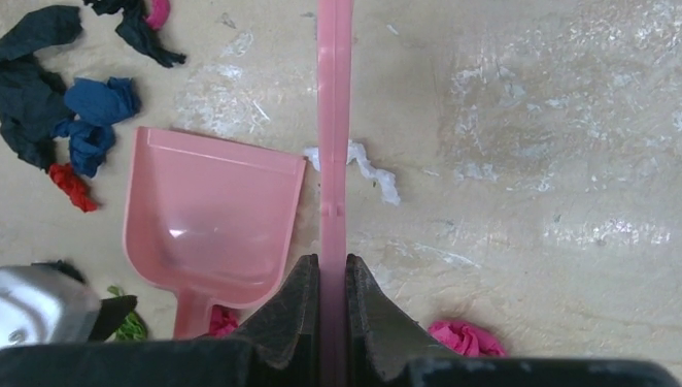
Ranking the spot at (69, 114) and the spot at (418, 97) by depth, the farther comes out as the spot at (69, 114).
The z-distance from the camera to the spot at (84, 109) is thirty-six centimetres.
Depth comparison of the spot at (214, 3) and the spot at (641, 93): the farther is the spot at (214, 3).
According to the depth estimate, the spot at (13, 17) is forty centimetres from the camera.
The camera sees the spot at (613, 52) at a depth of twenty-six centimetres.
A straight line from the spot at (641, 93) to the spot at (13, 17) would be fifty centimetres long.
